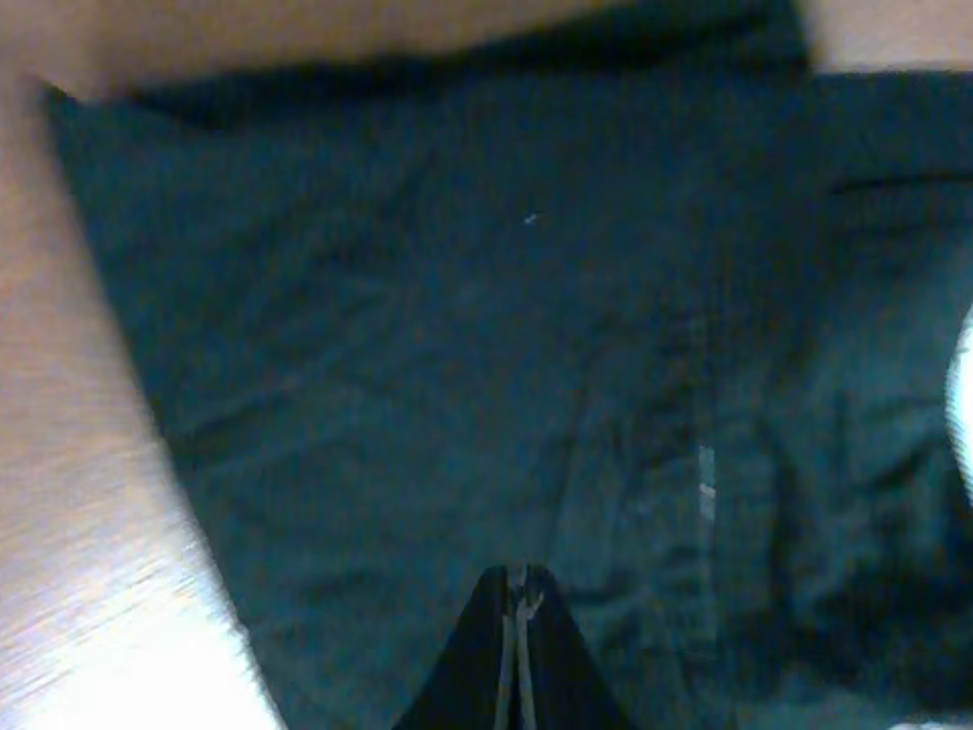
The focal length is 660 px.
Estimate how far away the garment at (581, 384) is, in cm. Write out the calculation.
Real size ≈ 31.1 cm
Opposite edges: (156, 420), (952, 353)
Apparent size = √((952 − 156)² + (420 − 353)²) = 799 px
Distance from the camera = focal length × real size / apparent size = 660 × 31.1 / 799 = 25.7 cm
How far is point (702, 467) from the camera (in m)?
0.263
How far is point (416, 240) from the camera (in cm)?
22.6
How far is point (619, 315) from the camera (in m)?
0.246
